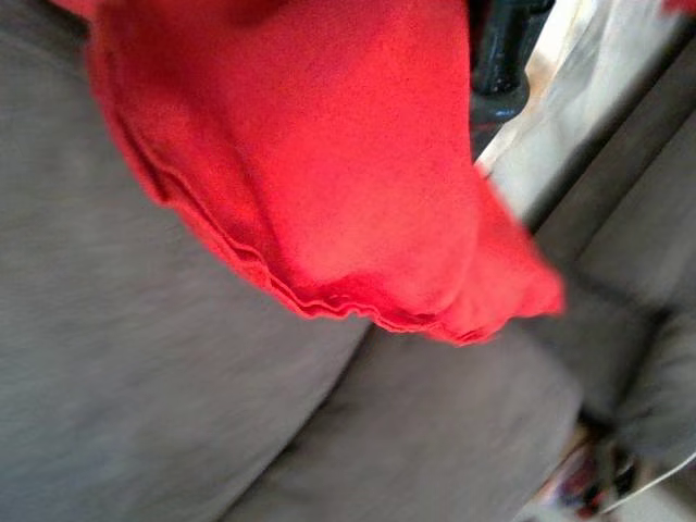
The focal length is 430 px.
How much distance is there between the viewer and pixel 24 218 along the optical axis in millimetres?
243

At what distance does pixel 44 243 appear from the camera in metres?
0.251

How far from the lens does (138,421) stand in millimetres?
332

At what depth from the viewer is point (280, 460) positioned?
17.64 inches

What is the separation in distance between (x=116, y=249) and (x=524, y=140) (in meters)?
1.006

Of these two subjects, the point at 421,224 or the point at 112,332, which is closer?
the point at 421,224

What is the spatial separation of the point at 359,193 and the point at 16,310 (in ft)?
0.906

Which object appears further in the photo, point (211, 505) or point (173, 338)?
point (211, 505)

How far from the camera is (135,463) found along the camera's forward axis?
1.148 ft

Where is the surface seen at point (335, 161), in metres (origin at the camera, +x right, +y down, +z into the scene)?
(-0.002, -0.014, 0.063)

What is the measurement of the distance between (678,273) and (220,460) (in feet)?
3.106

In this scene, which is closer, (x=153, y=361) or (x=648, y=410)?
(x=153, y=361)

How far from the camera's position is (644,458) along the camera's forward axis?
0.941m

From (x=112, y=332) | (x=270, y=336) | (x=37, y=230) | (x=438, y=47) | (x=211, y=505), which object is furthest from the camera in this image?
(x=211, y=505)

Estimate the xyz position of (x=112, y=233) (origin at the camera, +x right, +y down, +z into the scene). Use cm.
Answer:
(-15.1, -1.6, 27.2)

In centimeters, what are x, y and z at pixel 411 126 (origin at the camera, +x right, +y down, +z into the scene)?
(0.9, -2.0, 6.4)

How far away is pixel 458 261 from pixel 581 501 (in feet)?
3.829

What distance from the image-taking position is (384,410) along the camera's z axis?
1.362 feet

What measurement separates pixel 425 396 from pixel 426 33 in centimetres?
39.0

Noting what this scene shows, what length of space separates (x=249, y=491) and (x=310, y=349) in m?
0.180

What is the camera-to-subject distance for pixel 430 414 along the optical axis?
409 mm

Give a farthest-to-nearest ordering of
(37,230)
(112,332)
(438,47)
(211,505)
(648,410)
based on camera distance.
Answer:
(648,410) > (211,505) > (112,332) > (37,230) > (438,47)

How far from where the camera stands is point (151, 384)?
324mm
